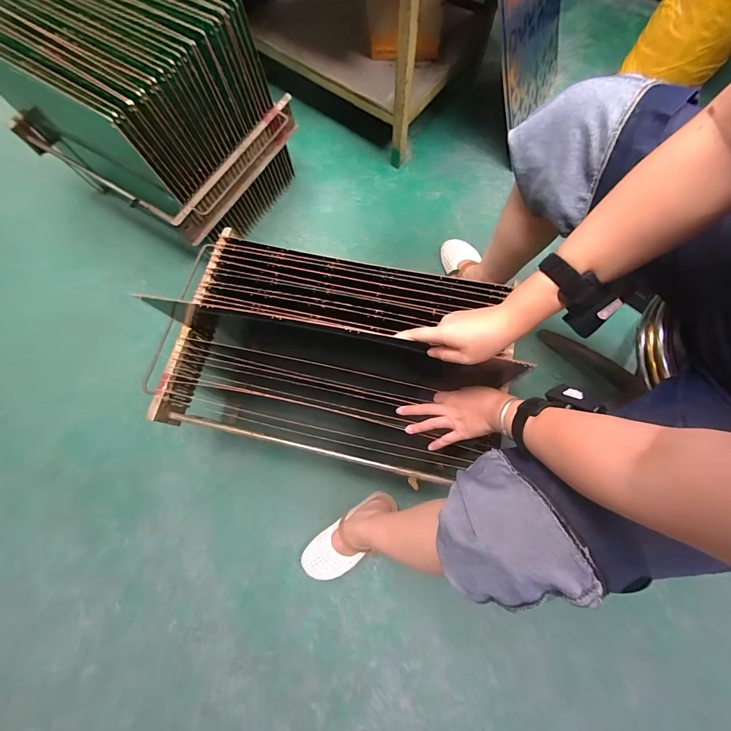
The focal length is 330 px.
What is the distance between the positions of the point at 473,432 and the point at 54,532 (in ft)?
3.068

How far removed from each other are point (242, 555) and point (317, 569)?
0.174 metres

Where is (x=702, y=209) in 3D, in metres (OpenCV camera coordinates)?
(0.268, -0.124, 0.265)

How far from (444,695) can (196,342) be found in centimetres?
84.4

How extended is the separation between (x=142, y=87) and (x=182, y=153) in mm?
118

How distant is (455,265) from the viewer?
823 millimetres

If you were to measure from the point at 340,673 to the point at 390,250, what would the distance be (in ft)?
3.197

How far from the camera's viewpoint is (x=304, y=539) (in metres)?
0.737

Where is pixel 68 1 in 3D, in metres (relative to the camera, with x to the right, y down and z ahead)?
(-0.518, -0.634, 0.582)

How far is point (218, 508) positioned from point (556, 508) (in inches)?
27.29

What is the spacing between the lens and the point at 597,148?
422 millimetres

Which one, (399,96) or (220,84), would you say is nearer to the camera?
(220,84)

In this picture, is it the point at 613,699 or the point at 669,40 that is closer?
the point at 613,699

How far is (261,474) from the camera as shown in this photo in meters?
0.779

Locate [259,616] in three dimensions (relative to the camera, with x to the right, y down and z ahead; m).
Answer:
(-0.221, 0.524, 0.698)

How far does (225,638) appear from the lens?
0.689m

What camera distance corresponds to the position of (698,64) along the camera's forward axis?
2.830ft

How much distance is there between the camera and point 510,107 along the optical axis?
0.834m

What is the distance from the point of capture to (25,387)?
2.625 ft

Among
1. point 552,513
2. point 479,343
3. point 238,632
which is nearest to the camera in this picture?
point 552,513

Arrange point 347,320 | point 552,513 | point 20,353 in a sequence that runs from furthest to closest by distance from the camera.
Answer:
point 20,353 > point 347,320 > point 552,513

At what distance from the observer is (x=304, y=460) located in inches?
31.57

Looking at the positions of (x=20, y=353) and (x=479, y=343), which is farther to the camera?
(x=20, y=353)
